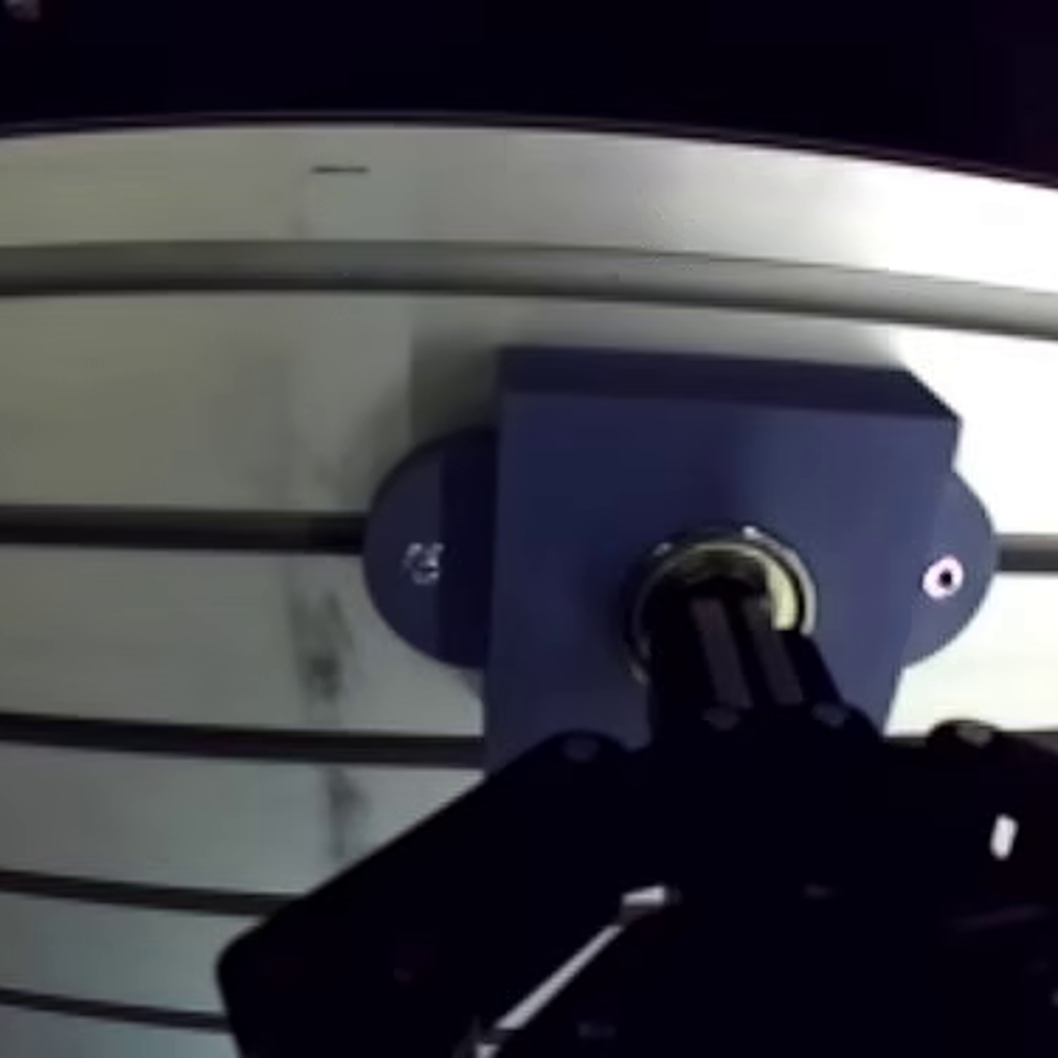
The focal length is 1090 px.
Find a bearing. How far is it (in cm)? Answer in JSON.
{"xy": [769, 561], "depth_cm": 17.2}
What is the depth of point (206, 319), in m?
0.177
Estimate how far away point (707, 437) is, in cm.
16.6
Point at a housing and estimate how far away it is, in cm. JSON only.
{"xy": [600, 462], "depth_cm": 16.6}
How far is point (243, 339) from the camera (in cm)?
17.9
